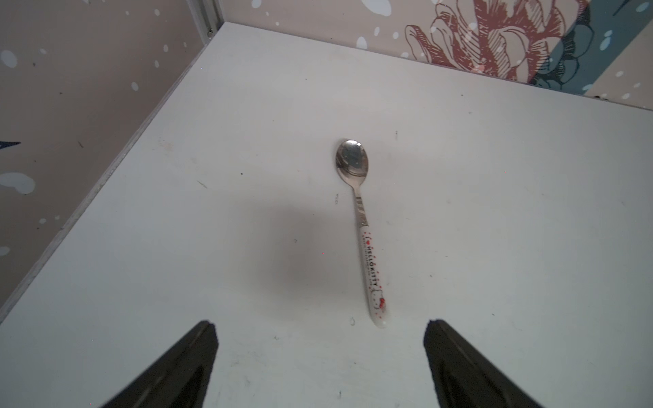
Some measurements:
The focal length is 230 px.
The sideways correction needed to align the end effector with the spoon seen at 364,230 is 40 mm right.
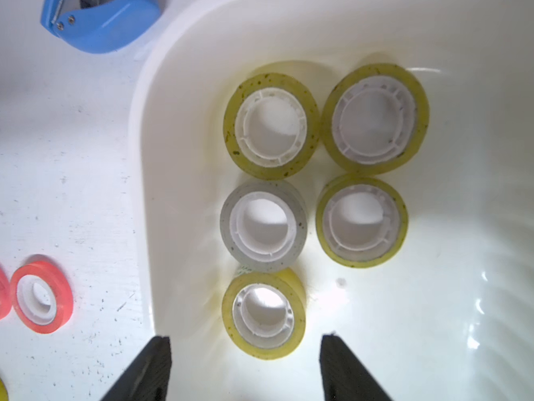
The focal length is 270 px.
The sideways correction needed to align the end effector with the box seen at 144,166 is 38 mm left.
